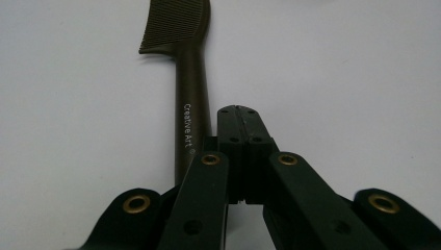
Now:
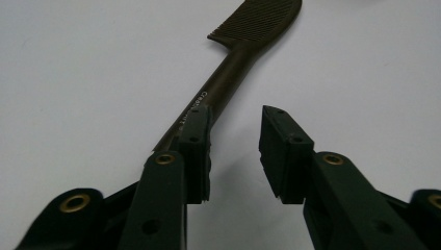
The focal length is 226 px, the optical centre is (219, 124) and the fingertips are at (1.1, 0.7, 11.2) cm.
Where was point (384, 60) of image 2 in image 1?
[344, 58]
